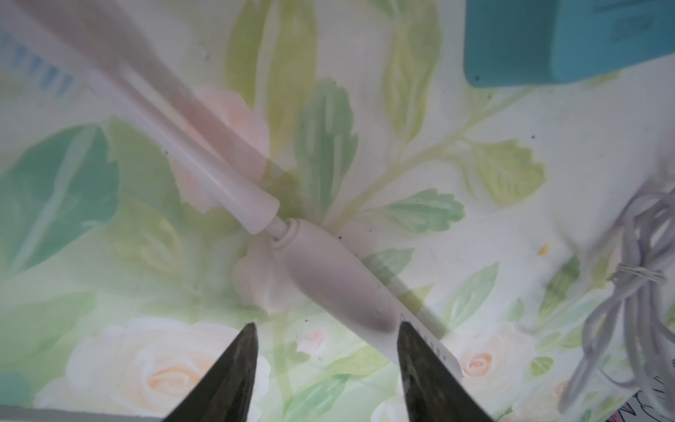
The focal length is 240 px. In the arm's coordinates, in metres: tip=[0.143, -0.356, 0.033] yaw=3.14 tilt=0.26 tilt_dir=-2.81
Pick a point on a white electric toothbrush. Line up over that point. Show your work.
White electric toothbrush: at (329, 278)
Where the gripper would land: (319, 297)
Error right in the picture ~ 0.000 m
Error up in the picture ~ 0.027 m
Picture right, in the arm's axes = (cos(yaw), sin(yaw)) = (cos(3.14), sin(3.14)) = (-1.000, 0.002)
Picture up, in the arm's axes = (-sin(yaw), cos(yaw)) = (-0.002, -1.000)
Move = error right * picture right + error up * picture up = 0.000 * (-1.000, 0.002) + 0.027 * (-0.002, -1.000) = (0.000, -0.027) m
Goal = tip + move = (0.143, -0.356) + (0.000, -0.027) = (0.143, -0.383) m
Distance to move = sqrt(0.000**2 + (-0.027)**2) = 0.027 m
Lined up already (within 0.02 m)? 0.027 >= 0.02, so no
